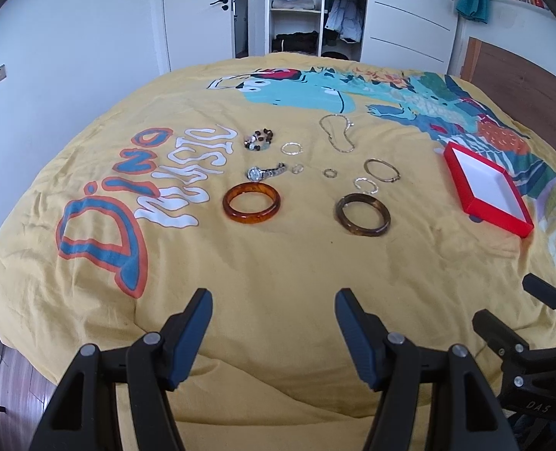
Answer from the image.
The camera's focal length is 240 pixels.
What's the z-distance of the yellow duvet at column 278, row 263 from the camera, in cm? The picture puts the yellow duvet at column 278, row 263 at a depth of 24.6 cm.
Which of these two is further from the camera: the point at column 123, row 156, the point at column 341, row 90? From the camera's viewpoint, the farther of the point at column 123, row 156 and the point at column 341, row 90 is the point at column 341, row 90.
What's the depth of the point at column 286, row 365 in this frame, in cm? The point at column 286, row 365 appears at a camera distance of 18.0 cm.
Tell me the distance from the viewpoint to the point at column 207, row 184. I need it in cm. Along the camera's viewing axis, the point at column 207, row 184 is 32.8 cm out.
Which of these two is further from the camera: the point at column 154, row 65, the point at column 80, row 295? In this photo, of the point at column 154, row 65 and the point at column 80, row 295, the more distant one is the point at column 154, row 65.
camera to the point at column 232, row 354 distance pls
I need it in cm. The point at column 232, row 354 sits 18.5 cm from the camera.
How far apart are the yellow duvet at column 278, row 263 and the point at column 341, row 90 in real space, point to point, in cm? The distance of the yellow duvet at column 278, row 263 from the point at column 341, row 90 is about 67.1 cm.
